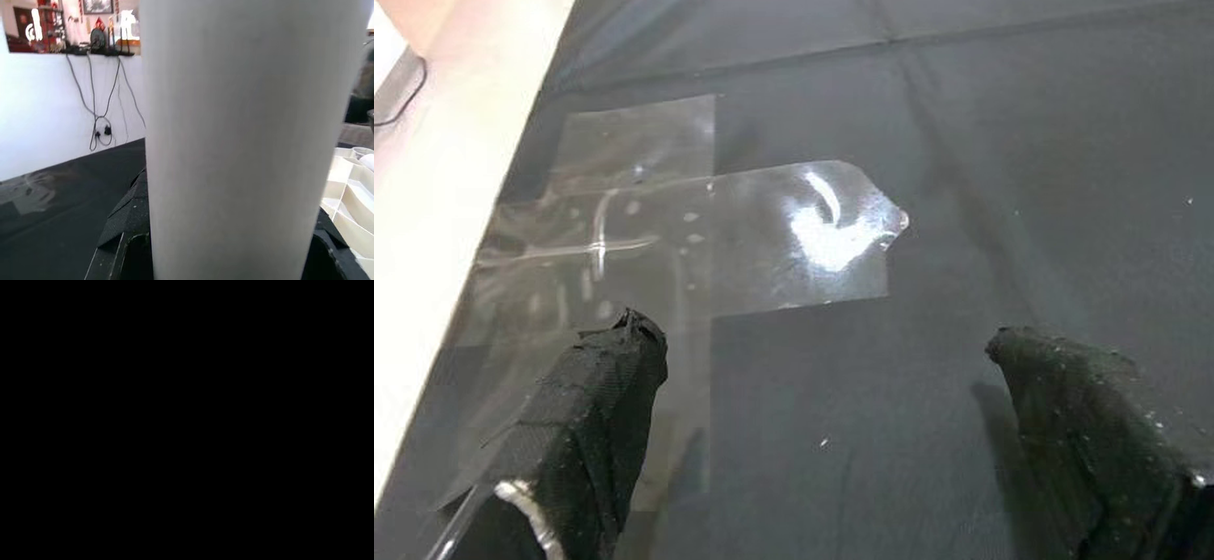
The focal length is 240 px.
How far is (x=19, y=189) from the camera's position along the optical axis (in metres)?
0.370

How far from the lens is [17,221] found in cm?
30.8

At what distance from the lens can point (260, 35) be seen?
41 millimetres

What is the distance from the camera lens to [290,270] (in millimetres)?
58

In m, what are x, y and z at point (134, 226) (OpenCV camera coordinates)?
(-0.014, 0.024, 0.062)

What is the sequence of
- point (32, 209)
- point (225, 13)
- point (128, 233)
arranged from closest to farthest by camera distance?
point (225, 13) → point (128, 233) → point (32, 209)

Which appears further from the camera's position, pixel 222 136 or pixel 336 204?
pixel 336 204

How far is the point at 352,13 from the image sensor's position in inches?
1.55

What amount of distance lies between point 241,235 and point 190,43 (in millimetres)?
43

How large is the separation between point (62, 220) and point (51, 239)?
0.032 meters

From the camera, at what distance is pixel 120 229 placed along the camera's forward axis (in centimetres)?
6.2

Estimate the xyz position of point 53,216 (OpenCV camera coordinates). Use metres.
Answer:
(-0.183, 0.108, 0.319)

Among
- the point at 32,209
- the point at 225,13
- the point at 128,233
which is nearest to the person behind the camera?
the point at 225,13

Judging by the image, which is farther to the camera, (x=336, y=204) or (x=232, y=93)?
(x=336, y=204)

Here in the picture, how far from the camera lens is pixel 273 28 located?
1.58 inches

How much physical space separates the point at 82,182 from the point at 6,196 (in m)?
0.104

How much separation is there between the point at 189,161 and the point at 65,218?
0.331 metres

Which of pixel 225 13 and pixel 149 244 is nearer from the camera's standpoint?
pixel 225 13

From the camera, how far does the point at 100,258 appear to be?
0.056m

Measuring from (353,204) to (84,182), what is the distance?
417mm

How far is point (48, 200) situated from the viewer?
1.141ft

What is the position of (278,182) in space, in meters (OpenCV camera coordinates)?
(0.019, 0.010, 0.051)

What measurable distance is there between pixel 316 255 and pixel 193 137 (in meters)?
0.050
